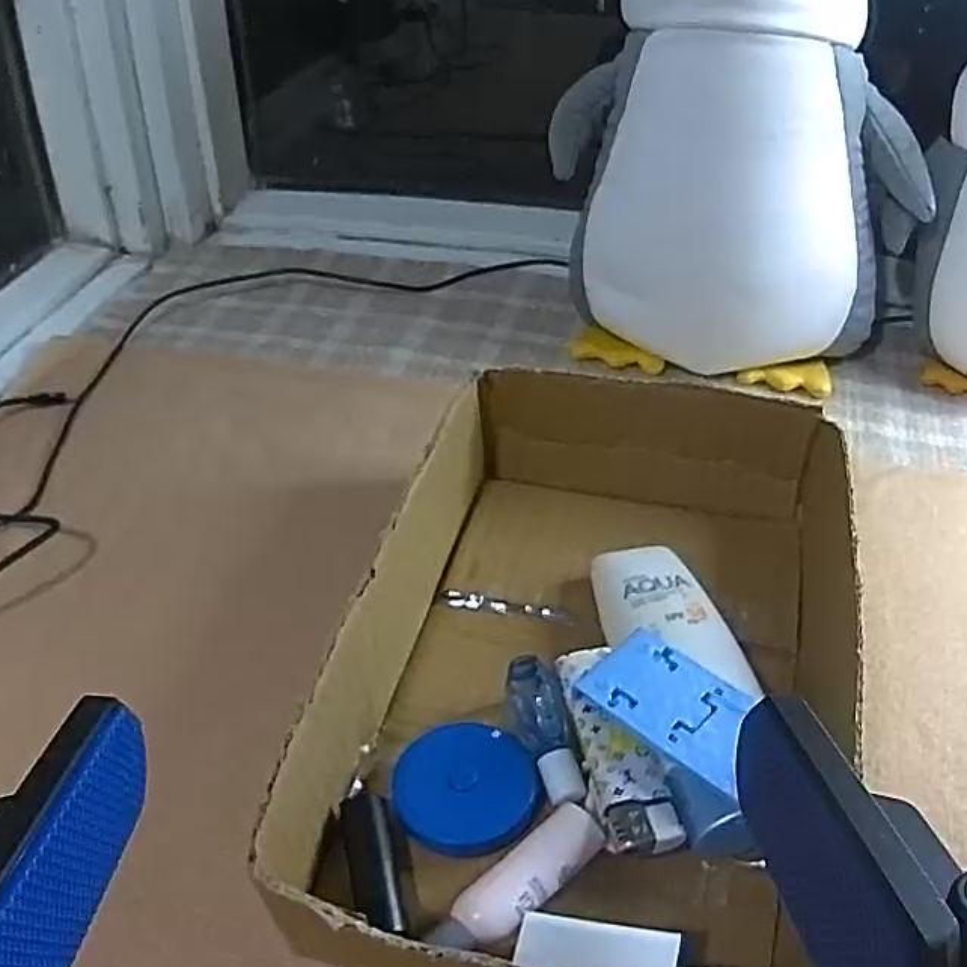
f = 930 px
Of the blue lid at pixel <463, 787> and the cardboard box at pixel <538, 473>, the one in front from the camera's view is the blue lid.
